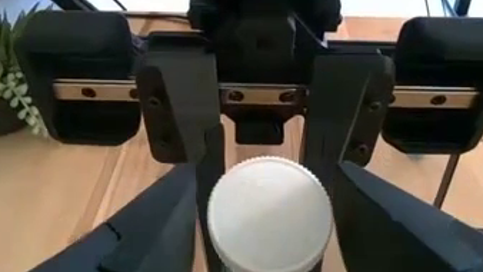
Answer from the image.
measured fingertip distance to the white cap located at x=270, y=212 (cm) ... 1.5
